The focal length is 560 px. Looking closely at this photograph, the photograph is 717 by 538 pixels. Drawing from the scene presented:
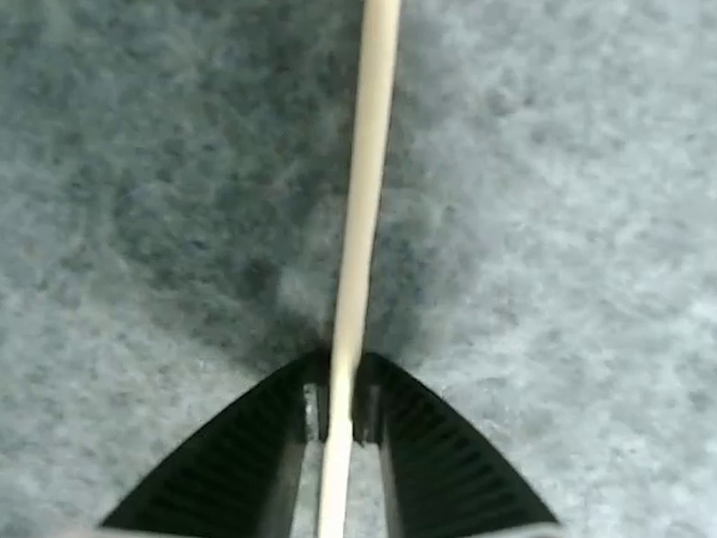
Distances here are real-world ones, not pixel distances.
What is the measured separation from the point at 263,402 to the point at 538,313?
5.9 cm

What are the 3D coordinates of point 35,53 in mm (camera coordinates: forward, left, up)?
(103, 58, 39)

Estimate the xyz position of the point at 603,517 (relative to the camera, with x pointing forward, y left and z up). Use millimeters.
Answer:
(136, -59, -60)

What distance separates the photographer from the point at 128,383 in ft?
0.421

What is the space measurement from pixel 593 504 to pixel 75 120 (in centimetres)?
14.1

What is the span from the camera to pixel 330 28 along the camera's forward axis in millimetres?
100

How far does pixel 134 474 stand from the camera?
13.7 centimetres

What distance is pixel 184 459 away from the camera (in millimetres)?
92

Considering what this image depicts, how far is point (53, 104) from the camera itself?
0.348ft

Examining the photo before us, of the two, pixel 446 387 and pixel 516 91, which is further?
pixel 446 387

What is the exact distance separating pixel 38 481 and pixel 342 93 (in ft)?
0.384

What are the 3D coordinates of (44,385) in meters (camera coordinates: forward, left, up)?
(0.129, 0.070, -0.026)

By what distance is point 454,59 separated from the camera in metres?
0.101

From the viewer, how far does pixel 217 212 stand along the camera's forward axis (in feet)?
0.369

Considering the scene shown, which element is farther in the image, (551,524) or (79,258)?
(79,258)

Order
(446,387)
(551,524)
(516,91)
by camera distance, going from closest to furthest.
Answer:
(551,524) → (516,91) → (446,387)

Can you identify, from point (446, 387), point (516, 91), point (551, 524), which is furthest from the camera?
point (446, 387)

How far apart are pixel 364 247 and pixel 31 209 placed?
0.066 meters

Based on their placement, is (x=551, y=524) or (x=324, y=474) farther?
(x=324, y=474)

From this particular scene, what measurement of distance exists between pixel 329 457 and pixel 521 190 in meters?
0.073

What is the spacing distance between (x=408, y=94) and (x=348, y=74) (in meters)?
0.012

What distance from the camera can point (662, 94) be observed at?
3.99 inches

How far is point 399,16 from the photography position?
0.099 meters
